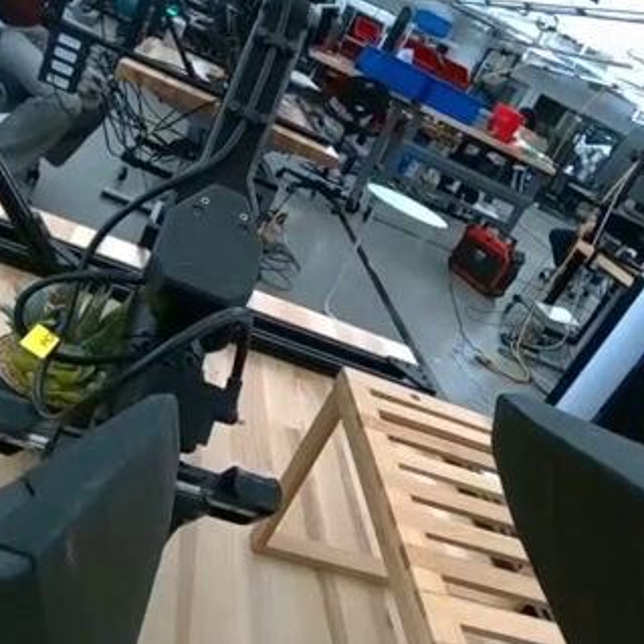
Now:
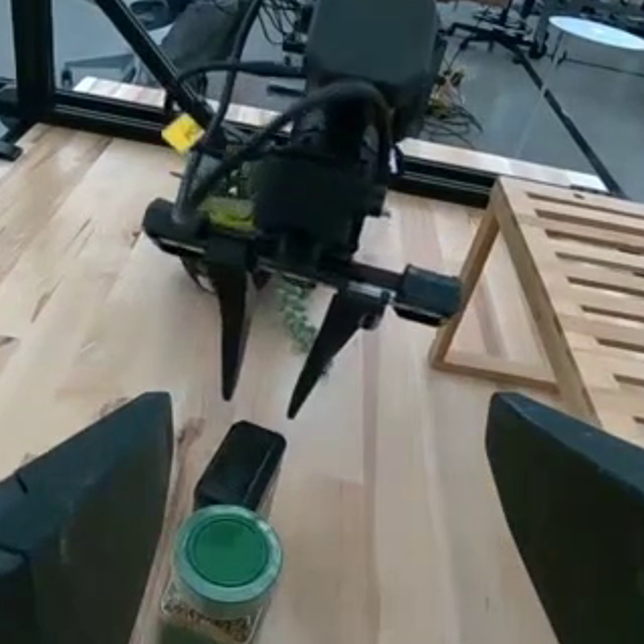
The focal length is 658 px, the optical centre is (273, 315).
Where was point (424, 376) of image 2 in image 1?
[244, 560]
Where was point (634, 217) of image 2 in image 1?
[460, 423]
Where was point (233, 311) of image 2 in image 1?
hidden
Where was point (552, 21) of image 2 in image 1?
[367, 185]
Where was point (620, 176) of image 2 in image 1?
[413, 330]
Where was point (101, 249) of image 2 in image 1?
out of view
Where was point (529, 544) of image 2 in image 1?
on the gripper
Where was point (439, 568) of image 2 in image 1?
out of view
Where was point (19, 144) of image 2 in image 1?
out of view
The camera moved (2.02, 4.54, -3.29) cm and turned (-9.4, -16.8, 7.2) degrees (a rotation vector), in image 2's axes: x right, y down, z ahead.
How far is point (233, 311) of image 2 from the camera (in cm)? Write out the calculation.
Match in image 1: hidden, so can't triangulate
Depth by eye ≈ 35.4 cm
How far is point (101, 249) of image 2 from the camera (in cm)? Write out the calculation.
Match in image 1: out of view, so can't triangulate
Depth by eye ≈ 59.8 cm
